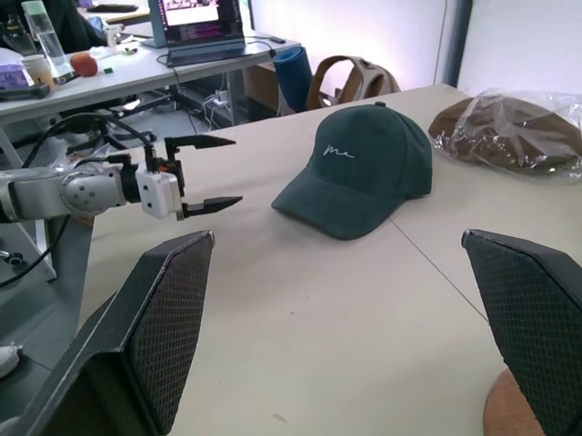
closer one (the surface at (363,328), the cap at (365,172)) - the surface at (363,328)
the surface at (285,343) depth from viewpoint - 351 millimetres
